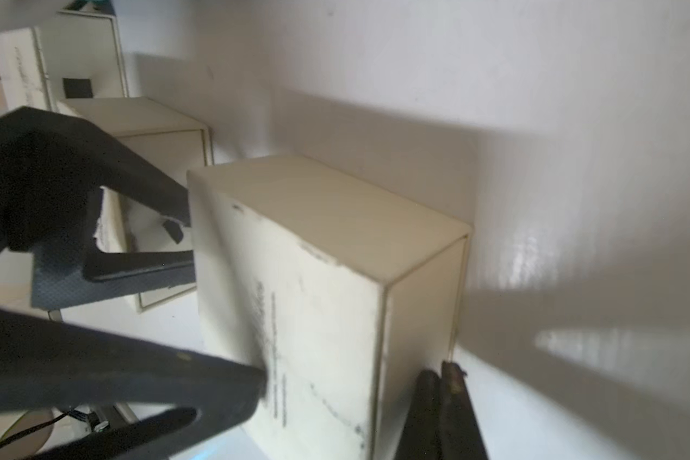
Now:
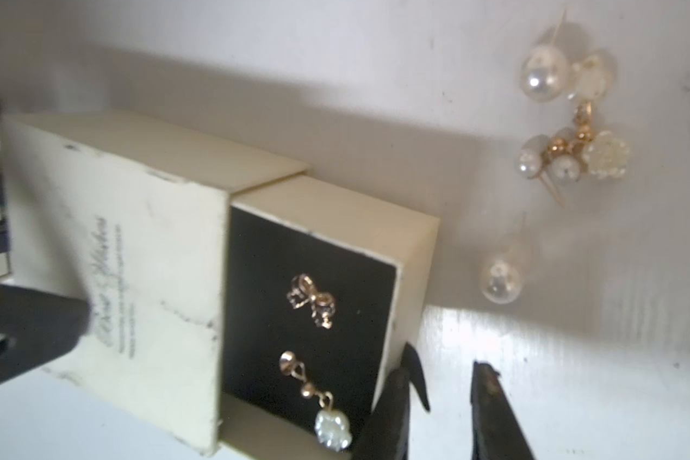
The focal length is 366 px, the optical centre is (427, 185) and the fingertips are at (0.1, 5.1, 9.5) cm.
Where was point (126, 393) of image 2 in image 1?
[282, 457]
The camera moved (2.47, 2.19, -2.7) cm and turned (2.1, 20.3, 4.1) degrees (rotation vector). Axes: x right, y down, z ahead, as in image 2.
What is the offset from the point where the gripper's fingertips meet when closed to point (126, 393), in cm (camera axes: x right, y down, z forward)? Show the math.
In image 1: (282, 457)
Lens distortion: small
With the camera's turn undone = (282, 457) rotated by (-2.1, -20.3, -4.1) degrees = (119, 566)
Shift in y = 566 - 393 = 173 px
Pixels from centre = 566 - 185 = 381 px
Depth = (focal length · move down - pixels from centre · move ahead) / shift = (366 · 2.19 - 381 · (-2.7)) / 173 = (801.54 - (-1028.7)) / 173 = 1830.24 / 173 = 10.6 cm
Right of the camera ≈ -8.7 cm
Down from the camera ≈ 5.6 cm
Offset = (right, down, depth) - fingertips = (-8.7, 5.6, 10.6) - (0.1, 5.1, 9.5) = (-8.8, 0.5, 1.1) cm
Is that point where the fingertips would close? no
